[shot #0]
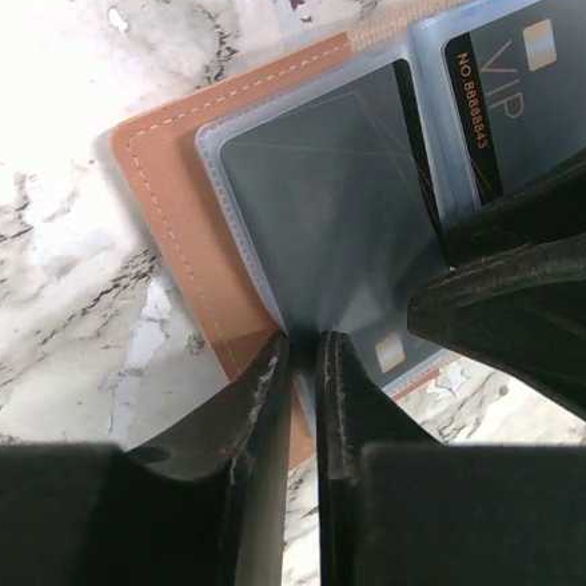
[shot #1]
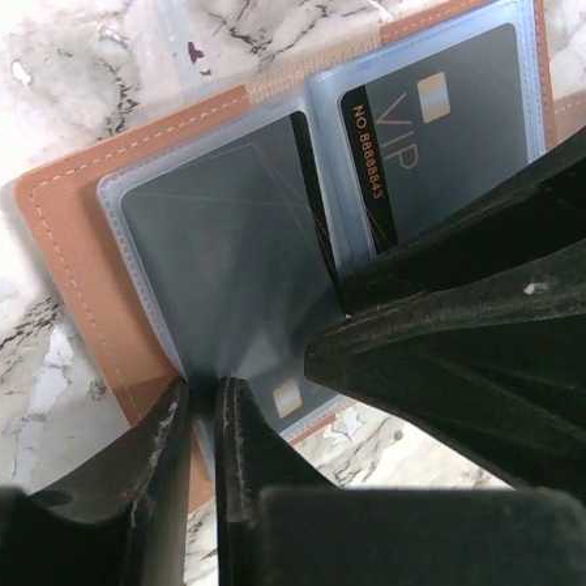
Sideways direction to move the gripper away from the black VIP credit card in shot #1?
left

